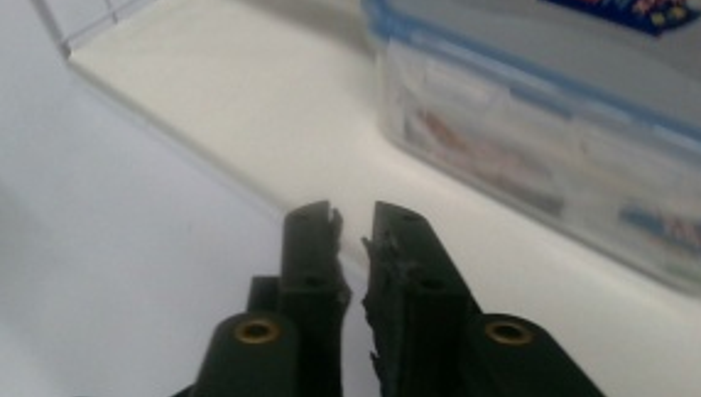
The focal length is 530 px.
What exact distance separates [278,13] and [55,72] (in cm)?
11.0

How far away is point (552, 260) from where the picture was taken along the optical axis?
0.154 m

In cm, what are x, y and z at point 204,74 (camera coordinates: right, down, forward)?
(-5.9, -5.0, 21.4)

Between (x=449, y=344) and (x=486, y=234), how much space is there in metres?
0.089

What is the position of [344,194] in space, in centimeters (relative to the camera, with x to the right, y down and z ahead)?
(-0.2, -0.1, 17.2)

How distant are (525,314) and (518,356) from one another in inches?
3.14

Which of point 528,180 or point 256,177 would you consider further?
point 256,177

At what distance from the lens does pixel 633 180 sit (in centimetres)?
12.4

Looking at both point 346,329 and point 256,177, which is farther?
point 256,177

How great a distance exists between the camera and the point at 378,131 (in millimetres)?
189

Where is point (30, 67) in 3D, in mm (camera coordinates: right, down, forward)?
(-155, -64, 246)

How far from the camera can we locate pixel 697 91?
0.119m

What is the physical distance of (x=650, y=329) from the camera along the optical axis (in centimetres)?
14.0

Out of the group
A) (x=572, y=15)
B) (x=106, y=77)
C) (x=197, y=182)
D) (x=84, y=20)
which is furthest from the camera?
(x=84, y=20)

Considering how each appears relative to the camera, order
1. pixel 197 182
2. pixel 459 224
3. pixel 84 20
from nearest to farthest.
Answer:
pixel 459 224, pixel 197 182, pixel 84 20

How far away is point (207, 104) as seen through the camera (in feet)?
0.663

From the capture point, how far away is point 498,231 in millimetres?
161

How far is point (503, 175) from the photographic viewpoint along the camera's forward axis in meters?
0.154

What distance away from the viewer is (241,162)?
18.3 centimetres

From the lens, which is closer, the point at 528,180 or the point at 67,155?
the point at 528,180

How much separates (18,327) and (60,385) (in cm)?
2.8

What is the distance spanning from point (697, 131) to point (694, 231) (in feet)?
0.088

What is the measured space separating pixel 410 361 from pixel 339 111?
0.133 meters
